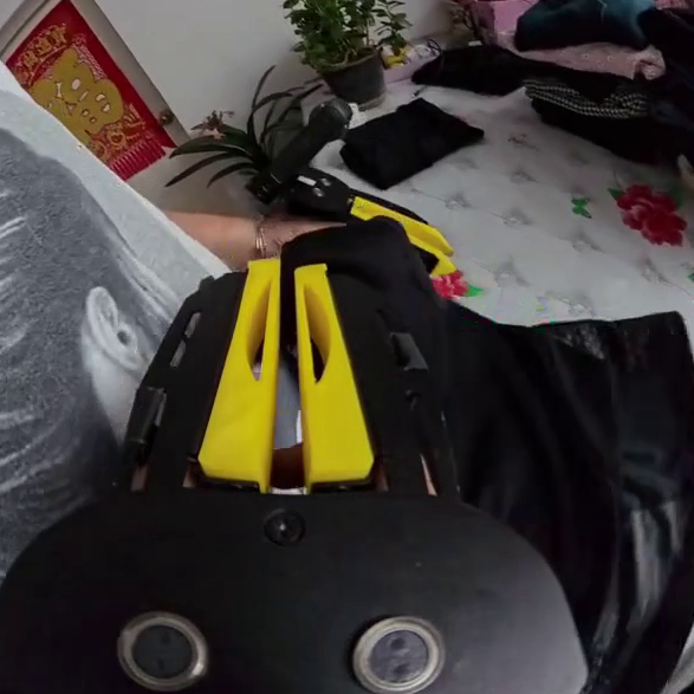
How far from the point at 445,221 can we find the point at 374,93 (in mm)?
731

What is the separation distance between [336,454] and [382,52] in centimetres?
141.6

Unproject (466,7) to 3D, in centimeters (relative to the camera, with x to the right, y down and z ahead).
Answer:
(65.7, -142.2, 93.4)

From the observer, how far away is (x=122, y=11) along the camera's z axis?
66.1 cm

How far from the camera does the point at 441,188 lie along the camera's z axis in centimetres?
80.3

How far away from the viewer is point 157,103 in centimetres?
128.6

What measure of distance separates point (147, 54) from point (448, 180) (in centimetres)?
140.6

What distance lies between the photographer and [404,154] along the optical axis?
33.57 inches

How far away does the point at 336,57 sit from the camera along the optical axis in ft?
2.978

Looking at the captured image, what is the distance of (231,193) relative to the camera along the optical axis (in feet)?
5.728

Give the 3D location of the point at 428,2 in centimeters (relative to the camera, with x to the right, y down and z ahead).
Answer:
(49.9, -151.1, 97.7)

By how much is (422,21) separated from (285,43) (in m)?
0.685

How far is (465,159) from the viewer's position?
2.693 ft

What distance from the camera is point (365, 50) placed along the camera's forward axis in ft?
2.975

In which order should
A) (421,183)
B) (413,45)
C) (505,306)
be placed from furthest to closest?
(413,45) → (421,183) → (505,306)

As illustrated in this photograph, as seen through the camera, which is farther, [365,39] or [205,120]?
[205,120]

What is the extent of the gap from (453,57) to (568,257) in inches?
39.02

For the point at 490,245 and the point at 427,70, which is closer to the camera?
the point at 490,245

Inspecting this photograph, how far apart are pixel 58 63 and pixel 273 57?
1.264 m

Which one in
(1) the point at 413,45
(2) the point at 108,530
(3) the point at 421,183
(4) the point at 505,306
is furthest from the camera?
(1) the point at 413,45

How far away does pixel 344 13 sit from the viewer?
79.7 cm

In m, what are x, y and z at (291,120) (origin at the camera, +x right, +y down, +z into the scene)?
(-0.229, -1.076, 1.318)

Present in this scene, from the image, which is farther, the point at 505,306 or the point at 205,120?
the point at 205,120
